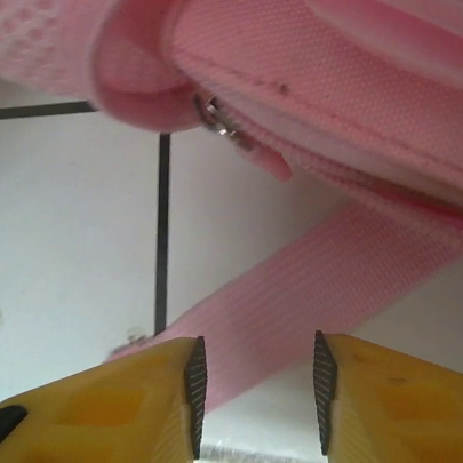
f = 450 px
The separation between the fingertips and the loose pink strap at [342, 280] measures 3.2 cm.
